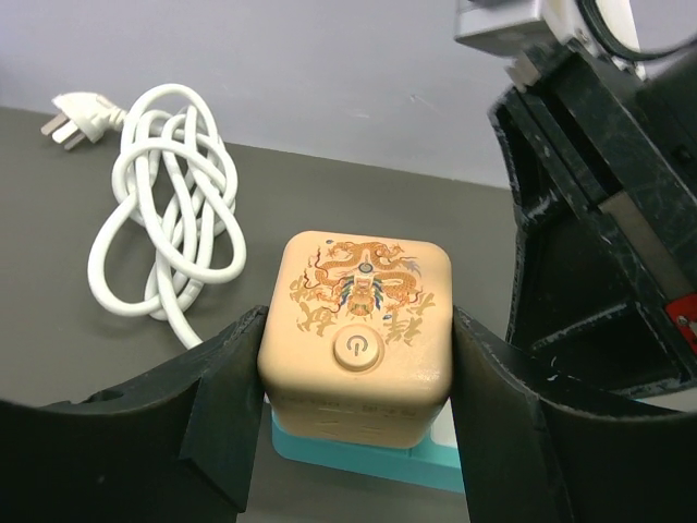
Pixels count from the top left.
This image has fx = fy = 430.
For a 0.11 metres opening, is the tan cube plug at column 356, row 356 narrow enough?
yes
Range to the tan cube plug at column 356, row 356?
Somewhere near 112 millimetres.
